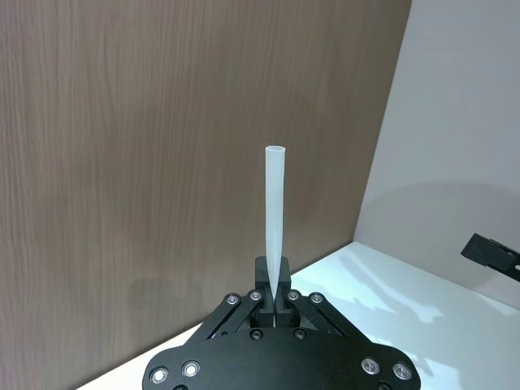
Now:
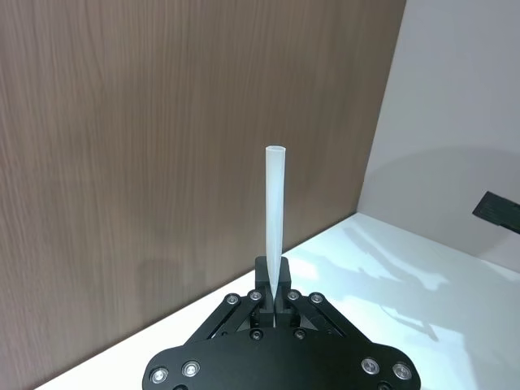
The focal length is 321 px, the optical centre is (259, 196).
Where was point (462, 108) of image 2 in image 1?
[456, 143]
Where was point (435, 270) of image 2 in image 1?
[431, 302]
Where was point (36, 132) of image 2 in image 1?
[49, 162]
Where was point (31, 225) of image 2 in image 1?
[37, 250]
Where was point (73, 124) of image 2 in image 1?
[85, 154]
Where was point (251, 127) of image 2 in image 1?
[253, 157]
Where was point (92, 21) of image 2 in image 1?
[109, 61]
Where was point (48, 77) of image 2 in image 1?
[65, 111]
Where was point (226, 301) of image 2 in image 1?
on the gripper
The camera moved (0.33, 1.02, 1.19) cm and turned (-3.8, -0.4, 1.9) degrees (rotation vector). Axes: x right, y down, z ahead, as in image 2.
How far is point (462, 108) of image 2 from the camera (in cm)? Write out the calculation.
In image 1: (456, 143)
Lens distortion: small
Corrected for the turn = (456, 143) rotated by (3.8, 0.4, -1.9) degrees = (460, 114)
Shift in y = 114 - 108 = 6 px, too small to triangulate
Depth by eye ≈ 65.8 cm
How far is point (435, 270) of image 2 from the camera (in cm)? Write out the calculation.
In image 1: (431, 302)
Lens distortion: small
Corrected for the turn = (431, 302) rotated by (3.8, 0.4, -1.9) degrees = (434, 274)
Shift in y = 274 - 270 = 4 px, too small to triangulate
Depth by eye ≈ 64.0 cm
